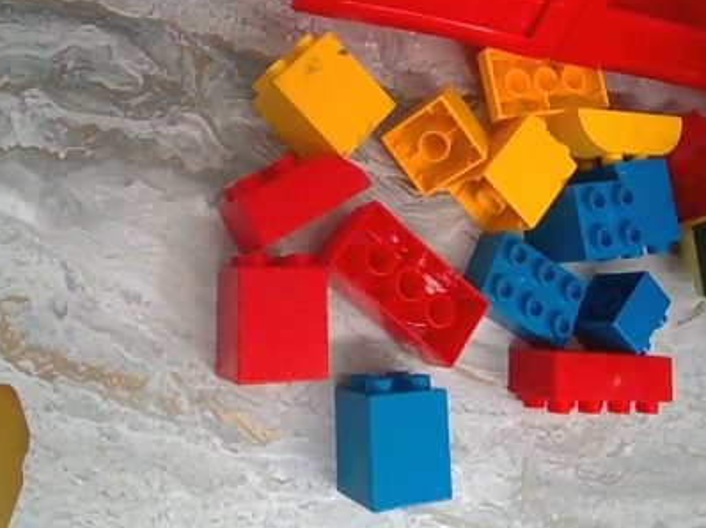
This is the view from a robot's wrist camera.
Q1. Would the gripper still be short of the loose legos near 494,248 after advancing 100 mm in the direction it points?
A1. yep

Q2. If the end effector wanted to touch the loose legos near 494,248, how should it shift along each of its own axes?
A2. It's 53 mm to the right, 87 mm down and 179 mm forward.

